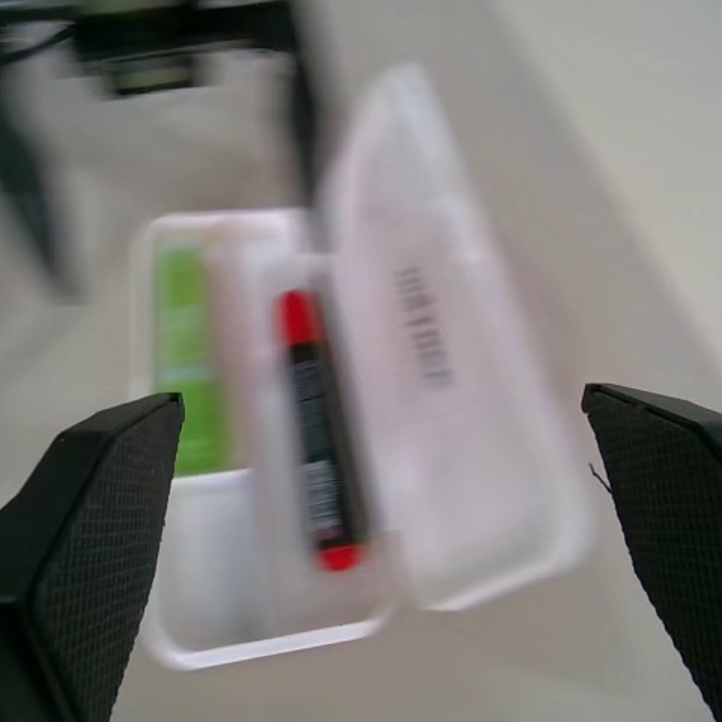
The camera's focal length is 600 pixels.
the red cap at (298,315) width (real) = 1.6 cm.
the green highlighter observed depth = 25.5 cm.
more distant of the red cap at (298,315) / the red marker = The red cap.
